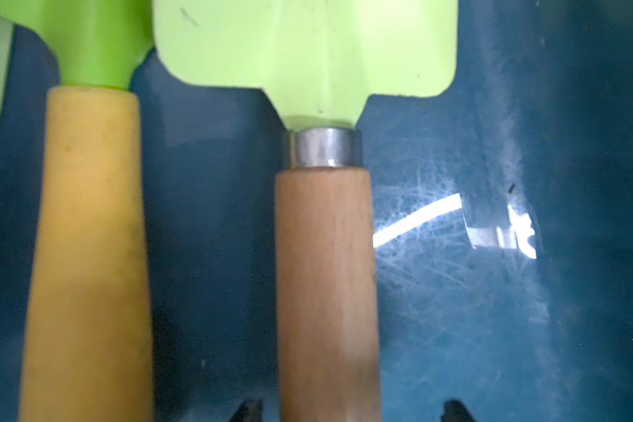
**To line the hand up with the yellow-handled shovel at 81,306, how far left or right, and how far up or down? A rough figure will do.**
54 millimetres left, then 27 millimetres up.

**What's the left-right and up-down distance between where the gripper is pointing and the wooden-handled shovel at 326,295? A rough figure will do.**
7 millimetres left, then 22 millimetres up.

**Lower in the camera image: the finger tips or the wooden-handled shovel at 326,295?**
The finger tips.

